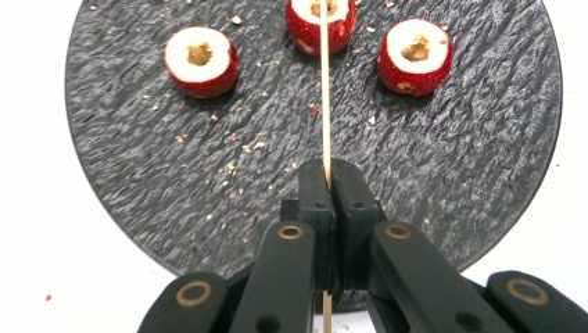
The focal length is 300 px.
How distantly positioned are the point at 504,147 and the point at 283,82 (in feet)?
0.321

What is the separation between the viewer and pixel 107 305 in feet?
0.413

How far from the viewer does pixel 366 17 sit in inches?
5.79

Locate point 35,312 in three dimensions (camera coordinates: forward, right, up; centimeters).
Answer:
(12.5, -10.8, -6.1)

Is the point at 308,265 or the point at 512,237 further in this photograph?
the point at 512,237

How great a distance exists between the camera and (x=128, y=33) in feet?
0.440

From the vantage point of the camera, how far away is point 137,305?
12.6cm

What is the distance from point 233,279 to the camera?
6.8 cm

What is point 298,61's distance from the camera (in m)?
0.142

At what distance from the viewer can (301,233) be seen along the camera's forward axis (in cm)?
7.1

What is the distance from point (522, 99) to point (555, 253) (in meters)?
0.070

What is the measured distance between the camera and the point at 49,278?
0.128 m

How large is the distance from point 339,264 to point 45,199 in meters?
0.137

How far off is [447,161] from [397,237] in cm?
7.4

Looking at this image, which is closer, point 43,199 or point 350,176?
point 350,176

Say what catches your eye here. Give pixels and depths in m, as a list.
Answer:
- skewer (326,104): 0.103 m
- plate (172,193): 0.119 m

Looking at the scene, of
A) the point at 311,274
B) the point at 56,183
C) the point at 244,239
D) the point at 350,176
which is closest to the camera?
the point at 311,274

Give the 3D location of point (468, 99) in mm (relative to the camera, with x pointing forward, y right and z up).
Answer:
(133, 77, 30)
